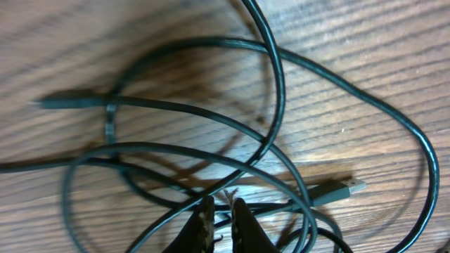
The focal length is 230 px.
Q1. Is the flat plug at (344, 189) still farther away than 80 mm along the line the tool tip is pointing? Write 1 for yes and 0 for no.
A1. 0

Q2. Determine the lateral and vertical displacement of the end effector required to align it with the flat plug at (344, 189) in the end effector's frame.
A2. The gripper should go 3.1 in right and 1.2 in down.

